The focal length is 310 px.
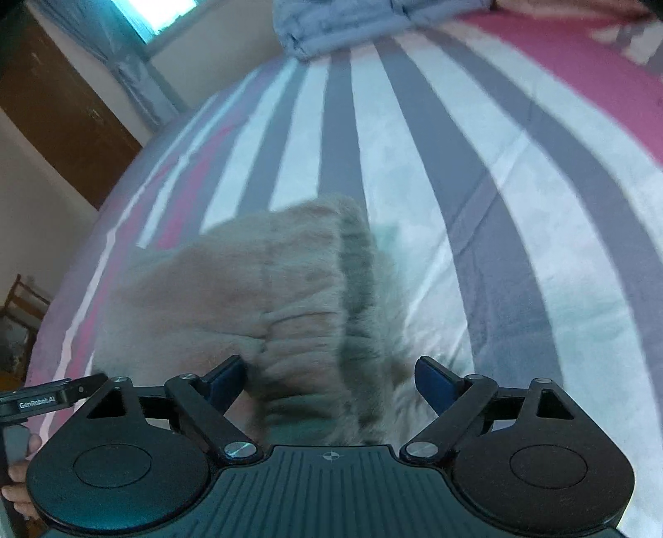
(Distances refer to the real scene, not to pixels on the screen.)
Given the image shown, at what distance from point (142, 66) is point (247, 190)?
1641 millimetres

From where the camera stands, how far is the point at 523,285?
167 millimetres

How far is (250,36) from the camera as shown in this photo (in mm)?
1139

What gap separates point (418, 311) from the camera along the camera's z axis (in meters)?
0.192

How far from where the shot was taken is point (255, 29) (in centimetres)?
110.7

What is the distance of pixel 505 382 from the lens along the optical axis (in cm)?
14.5

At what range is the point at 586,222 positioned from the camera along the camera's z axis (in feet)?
0.528

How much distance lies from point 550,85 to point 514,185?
0.688 ft

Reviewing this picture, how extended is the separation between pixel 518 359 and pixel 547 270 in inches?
2.50

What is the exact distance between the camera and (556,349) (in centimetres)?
13.8

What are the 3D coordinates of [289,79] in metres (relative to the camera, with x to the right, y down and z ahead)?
(-0.111, -0.511, 0.621)

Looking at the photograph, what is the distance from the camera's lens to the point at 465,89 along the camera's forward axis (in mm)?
301

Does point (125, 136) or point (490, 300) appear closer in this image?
point (490, 300)

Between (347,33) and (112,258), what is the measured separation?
0.740m

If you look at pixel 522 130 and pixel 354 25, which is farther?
pixel 354 25

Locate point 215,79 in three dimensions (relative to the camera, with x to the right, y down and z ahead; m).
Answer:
(-0.662, -1.158, 1.325)

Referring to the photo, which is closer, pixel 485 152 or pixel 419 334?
pixel 419 334

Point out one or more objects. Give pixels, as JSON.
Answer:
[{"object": "elastic waistband", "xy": [356, 289]}]
